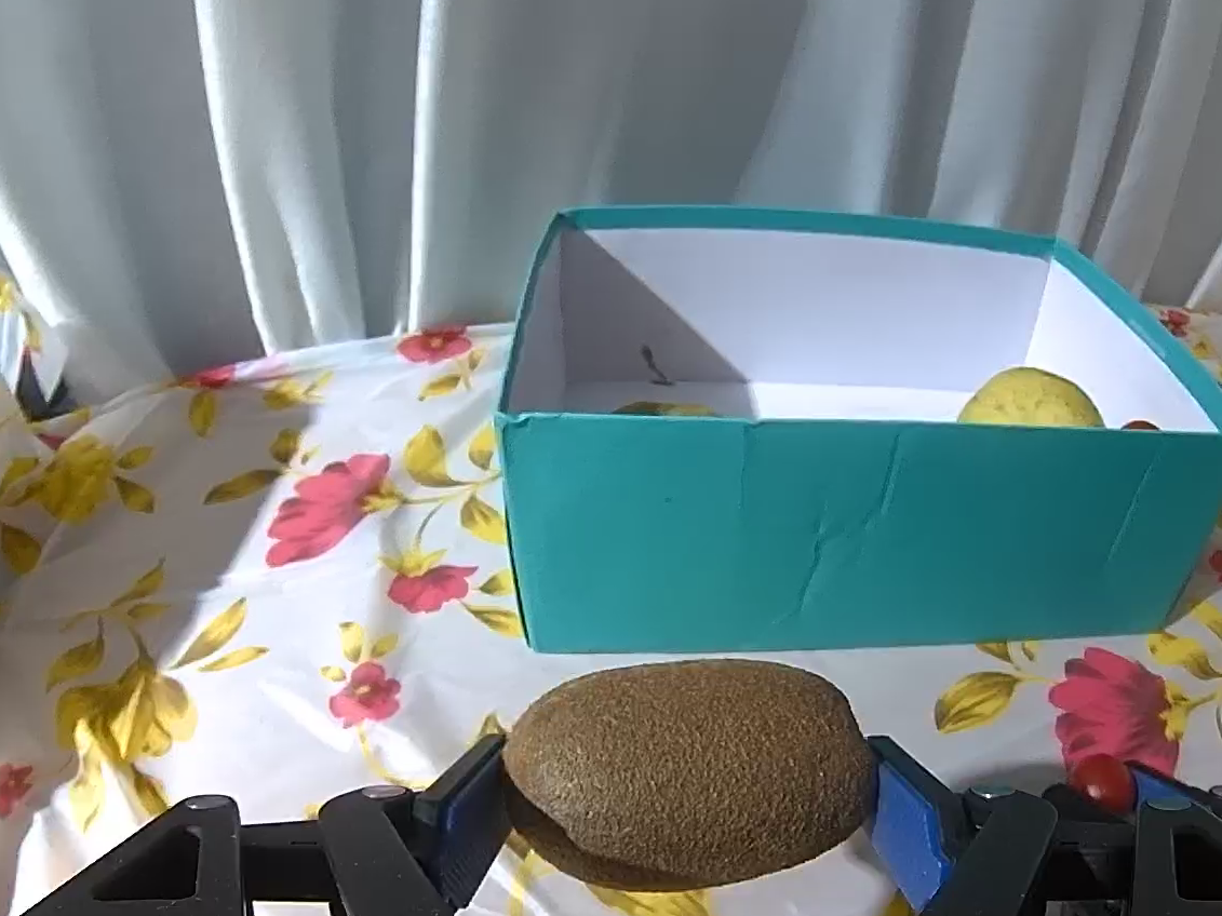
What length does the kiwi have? approximately 0.059 m
